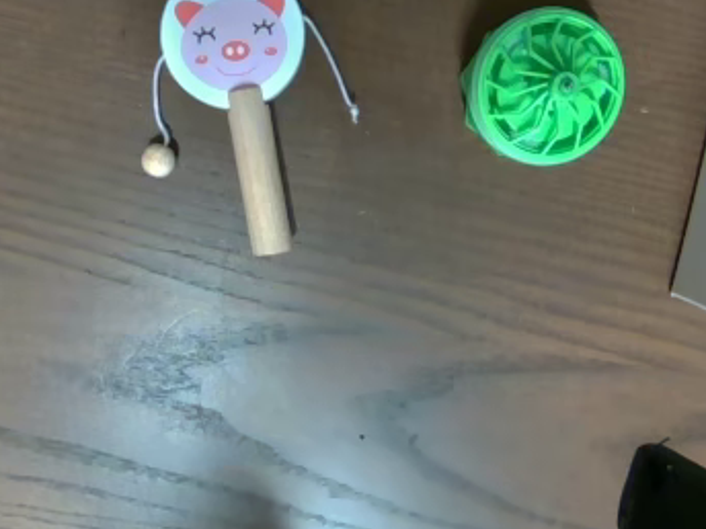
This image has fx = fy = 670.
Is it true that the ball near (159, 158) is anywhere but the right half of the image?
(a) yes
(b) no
(a)
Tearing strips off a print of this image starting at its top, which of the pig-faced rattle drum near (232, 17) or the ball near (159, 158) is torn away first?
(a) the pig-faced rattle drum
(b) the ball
(a)
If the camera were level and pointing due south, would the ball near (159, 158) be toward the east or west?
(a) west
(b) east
(b)
